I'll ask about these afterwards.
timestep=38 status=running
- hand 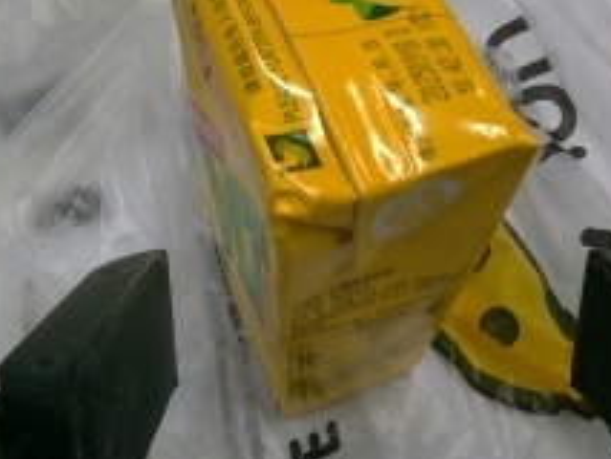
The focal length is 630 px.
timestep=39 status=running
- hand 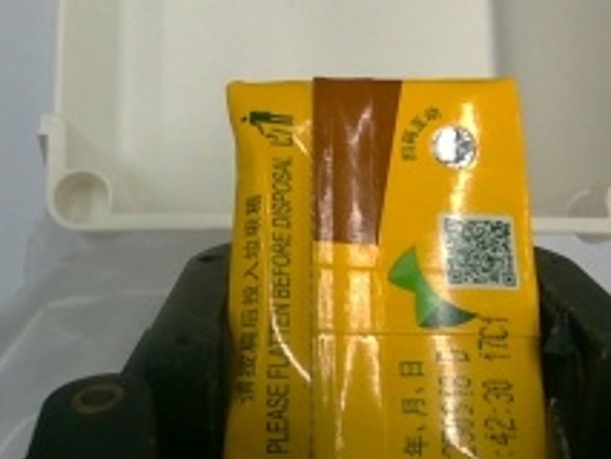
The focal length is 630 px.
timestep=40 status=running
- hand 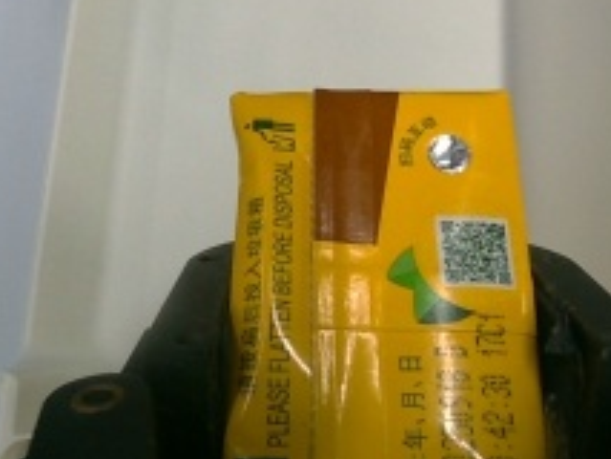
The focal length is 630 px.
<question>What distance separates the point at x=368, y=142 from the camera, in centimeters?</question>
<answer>8.8 centimeters.</answer>
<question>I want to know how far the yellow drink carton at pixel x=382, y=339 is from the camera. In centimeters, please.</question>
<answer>7.9 centimeters.</answer>
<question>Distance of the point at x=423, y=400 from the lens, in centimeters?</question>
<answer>7.7 centimeters.</answer>
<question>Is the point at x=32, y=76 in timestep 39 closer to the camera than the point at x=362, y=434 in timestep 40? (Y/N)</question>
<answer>N.</answer>
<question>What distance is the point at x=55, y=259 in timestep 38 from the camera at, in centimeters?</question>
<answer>19.1 centimeters.</answer>
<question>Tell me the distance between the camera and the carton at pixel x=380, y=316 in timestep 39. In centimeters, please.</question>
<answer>7.5 centimeters.</answer>
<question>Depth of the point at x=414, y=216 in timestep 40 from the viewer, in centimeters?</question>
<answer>8.5 centimeters.</answer>
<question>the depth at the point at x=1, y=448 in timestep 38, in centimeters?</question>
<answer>6.3 centimeters.</answer>
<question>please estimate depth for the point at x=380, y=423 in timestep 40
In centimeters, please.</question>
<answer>7.6 centimeters.</answer>
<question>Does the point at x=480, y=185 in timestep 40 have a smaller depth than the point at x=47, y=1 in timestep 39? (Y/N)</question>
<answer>Y.</answer>
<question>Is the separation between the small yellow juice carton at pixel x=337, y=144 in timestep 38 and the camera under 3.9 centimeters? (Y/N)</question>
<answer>N.</answer>
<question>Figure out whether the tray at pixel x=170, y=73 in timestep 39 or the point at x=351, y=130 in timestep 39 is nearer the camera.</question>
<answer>The point at x=351, y=130 in timestep 39.</answer>
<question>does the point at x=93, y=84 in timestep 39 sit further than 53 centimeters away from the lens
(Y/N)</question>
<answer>N.</answer>
